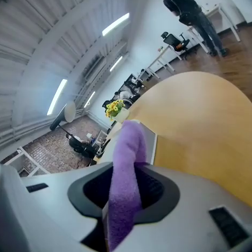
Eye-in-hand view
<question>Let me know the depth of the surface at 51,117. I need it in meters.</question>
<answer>2.656 meters</answer>
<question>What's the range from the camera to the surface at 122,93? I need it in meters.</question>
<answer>2.798 meters</answer>
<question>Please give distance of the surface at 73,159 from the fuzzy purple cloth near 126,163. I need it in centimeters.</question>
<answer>333.4 centimeters</answer>
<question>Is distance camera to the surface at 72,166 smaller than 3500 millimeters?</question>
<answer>Yes</answer>
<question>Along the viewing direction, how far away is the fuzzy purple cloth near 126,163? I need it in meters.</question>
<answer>0.088 meters</answer>
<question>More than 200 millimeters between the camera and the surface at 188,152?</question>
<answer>No</answer>
